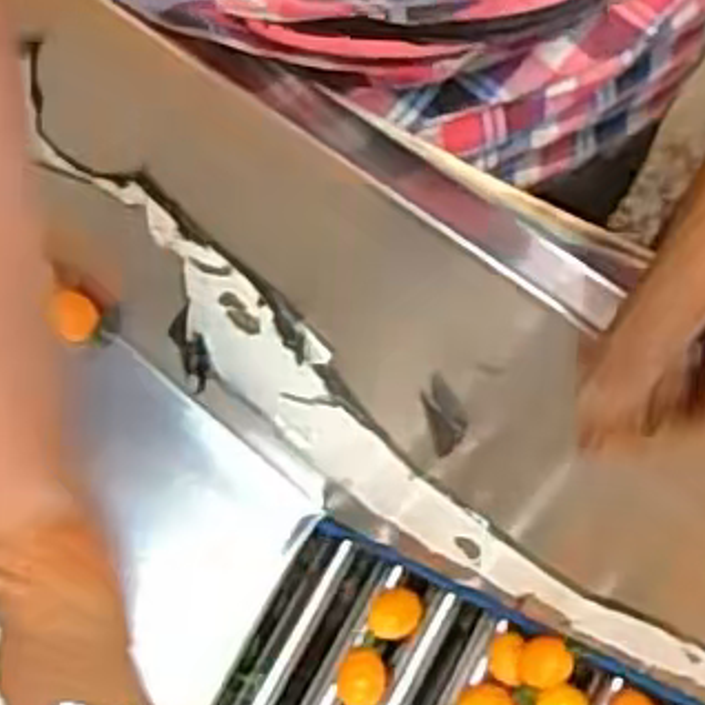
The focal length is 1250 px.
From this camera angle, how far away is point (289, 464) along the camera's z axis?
0.626 meters

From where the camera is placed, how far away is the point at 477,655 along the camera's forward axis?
63.8 cm

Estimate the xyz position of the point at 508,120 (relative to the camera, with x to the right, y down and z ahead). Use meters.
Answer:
(0.076, -0.113, 0.615)

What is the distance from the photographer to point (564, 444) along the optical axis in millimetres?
713

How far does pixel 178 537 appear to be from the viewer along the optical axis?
0.634 m

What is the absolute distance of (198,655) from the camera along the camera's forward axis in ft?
2.029

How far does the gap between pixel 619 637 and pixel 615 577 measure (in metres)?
0.107

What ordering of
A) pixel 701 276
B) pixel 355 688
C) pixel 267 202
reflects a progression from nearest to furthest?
pixel 701 276 < pixel 267 202 < pixel 355 688

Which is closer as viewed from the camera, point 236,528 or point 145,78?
point 145,78

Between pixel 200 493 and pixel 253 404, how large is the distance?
0.076 meters

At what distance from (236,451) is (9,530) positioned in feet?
0.798

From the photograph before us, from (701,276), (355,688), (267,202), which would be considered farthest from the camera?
(355,688)

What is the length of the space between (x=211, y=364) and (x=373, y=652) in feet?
0.567

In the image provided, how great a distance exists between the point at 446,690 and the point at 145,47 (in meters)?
0.347

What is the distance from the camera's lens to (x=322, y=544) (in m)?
0.671

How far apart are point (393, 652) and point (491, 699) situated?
0.059m

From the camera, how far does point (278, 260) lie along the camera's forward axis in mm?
526

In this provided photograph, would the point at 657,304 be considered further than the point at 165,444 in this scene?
No

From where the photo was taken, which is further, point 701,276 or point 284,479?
point 284,479

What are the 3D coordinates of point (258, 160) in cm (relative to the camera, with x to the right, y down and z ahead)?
(-3.9, -8.0, 52.2)

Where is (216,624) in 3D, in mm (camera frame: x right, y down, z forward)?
(-68, 135, 621)

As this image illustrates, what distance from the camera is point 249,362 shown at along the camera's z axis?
0.577m

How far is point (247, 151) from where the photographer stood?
521 mm
